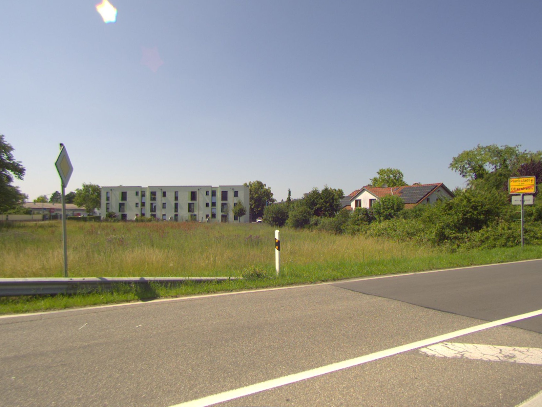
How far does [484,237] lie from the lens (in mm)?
19594

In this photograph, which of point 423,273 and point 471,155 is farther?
point 471,155

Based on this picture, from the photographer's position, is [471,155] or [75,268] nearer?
[75,268]

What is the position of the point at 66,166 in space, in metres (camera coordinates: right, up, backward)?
(-4.24, 0.74, -6.70)

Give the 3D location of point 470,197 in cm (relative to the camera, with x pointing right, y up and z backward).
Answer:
(1242, 36, -2151)

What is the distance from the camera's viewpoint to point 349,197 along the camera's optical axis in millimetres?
57639

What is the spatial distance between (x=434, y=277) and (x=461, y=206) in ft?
51.5

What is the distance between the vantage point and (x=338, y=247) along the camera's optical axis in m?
18.0

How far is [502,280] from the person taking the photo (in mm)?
7755

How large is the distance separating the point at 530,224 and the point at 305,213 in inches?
1225

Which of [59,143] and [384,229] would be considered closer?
[59,143]

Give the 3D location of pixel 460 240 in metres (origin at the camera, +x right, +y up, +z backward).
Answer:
(11.66, -2.19, -21.25)

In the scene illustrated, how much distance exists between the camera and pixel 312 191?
52.1 metres

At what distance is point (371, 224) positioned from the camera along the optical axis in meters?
36.5

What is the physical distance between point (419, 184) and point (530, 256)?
41032 millimetres

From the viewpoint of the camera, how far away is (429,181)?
50.3 meters

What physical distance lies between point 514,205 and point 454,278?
18556mm

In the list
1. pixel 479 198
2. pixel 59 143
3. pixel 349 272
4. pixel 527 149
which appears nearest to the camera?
pixel 59 143

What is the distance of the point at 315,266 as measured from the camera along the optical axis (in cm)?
947

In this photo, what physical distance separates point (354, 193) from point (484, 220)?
36.3 m

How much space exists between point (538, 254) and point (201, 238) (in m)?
19.1

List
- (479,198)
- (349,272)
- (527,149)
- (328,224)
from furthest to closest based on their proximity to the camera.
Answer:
(328,224) → (527,149) → (479,198) → (349,272)

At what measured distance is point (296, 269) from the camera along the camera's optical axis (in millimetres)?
8754
